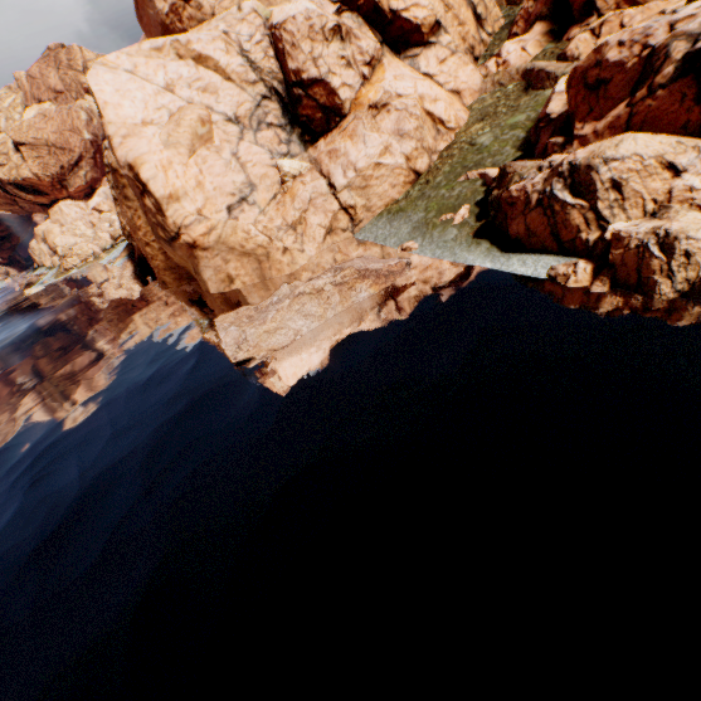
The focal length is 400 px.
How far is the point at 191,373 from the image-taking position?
991 inches

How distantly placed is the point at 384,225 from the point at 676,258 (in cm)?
2204

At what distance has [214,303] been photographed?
34446 millimetres

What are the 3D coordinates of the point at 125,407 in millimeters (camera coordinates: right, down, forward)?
(-13517, 3452, 24570)

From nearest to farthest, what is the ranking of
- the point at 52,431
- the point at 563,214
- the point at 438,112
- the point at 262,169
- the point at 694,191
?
the point at 694,191 → the point at 563,214 → the point at 52,431 → the point at 438,112 → the point at 262,169

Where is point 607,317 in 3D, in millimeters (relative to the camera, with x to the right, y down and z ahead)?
(10308, -1290, 15876)

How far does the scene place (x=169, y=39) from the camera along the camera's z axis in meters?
38.7

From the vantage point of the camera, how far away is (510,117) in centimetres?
3322

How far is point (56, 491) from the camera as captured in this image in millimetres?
19763

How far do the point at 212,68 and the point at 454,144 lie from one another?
24349mm

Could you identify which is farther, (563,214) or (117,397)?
(117,397)

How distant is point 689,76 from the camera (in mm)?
17182

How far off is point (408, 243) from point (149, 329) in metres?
23.1

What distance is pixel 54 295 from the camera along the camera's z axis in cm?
6592

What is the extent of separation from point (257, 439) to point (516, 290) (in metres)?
14.3

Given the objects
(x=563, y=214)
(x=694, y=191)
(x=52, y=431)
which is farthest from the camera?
(x=52, y=431)

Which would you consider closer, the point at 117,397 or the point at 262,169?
the point at 117,397

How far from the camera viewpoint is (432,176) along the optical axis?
34085mm

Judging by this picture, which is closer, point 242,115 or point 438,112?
point 438,112

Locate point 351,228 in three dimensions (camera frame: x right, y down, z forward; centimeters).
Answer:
(17, -1087, 3643)

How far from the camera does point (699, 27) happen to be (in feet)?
57.5

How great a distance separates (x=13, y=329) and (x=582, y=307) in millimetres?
66939

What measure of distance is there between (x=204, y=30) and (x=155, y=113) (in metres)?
11.7
